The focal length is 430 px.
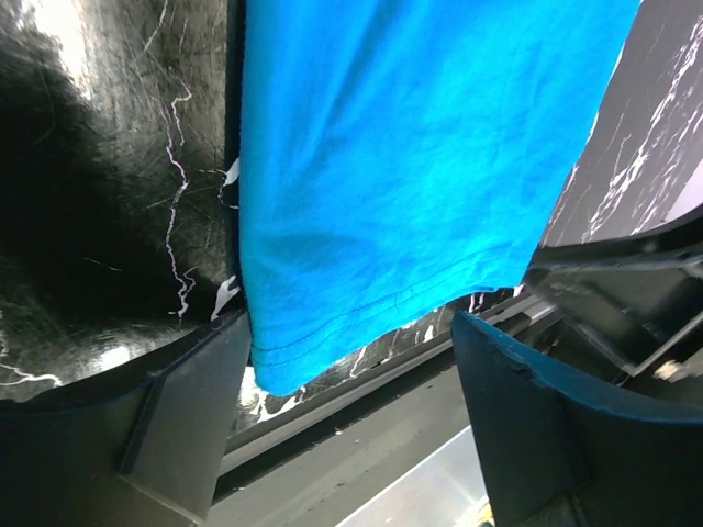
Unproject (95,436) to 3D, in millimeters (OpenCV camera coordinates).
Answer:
(-38, 25, 63)

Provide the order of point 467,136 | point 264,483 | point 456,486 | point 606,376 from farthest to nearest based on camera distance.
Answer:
point 456,486
point 606,376
point 264,483
point 467,136

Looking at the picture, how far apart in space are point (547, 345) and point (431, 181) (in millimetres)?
321

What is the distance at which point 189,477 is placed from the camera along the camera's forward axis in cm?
9.9

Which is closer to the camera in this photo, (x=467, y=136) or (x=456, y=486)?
(x=467, y=136)

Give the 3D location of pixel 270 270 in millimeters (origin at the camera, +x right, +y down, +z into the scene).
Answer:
(-27, 1, 139)

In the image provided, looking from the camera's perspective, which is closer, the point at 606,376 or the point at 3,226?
the point at 3,226

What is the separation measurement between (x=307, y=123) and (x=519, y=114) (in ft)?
0.35

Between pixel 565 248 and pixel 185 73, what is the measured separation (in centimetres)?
25.6

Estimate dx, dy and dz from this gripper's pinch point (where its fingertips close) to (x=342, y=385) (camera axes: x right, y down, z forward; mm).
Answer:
(-4, 45, 81)

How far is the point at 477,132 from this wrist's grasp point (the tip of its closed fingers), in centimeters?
9.2

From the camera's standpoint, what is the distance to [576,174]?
28.3cm

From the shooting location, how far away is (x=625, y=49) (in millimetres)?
239

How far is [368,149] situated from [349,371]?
0.12 m

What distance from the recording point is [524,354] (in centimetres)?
10.4

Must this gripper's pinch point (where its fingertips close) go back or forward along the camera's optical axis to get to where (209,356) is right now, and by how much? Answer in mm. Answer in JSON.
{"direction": "back", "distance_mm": 39}

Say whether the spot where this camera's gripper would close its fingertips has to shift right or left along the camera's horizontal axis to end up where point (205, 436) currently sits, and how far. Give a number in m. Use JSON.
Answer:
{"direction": "left", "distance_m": 0.036}

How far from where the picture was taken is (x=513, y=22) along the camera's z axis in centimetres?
15.0

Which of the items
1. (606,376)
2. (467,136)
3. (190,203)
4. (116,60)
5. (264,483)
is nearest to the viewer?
(116,60)

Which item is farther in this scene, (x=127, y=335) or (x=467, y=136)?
(x=467, y=136)

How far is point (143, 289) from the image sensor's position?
0.12 metres

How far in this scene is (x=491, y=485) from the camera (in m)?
0.11

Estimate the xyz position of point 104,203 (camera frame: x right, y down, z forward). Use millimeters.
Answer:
(-60, -15, 103)

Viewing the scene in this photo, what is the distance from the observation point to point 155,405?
0.266 feet

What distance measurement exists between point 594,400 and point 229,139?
0.340 feet

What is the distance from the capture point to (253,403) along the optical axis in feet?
0.60

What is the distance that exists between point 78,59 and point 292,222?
6.8 centimetres
